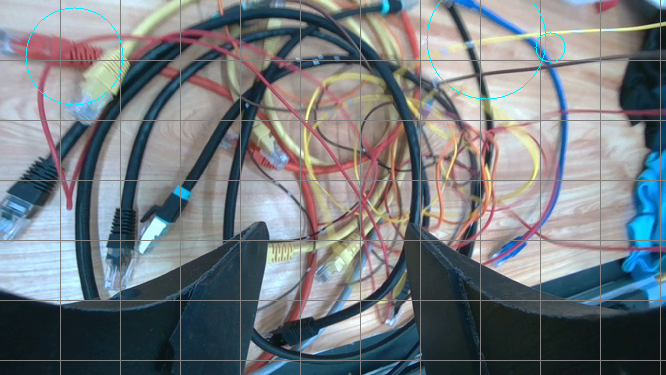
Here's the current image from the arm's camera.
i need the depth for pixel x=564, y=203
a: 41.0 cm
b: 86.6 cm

a

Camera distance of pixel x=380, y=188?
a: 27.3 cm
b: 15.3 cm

a

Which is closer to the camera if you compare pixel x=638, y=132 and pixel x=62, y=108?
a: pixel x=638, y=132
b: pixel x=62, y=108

b

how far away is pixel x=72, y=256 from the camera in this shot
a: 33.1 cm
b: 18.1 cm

b

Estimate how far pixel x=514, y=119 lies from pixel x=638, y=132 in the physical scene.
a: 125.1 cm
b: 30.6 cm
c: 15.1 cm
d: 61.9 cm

b

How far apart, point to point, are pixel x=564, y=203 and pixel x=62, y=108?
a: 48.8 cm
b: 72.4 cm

a

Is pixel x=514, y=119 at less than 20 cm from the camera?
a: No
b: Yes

a

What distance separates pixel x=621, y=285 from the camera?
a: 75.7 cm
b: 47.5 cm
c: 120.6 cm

b

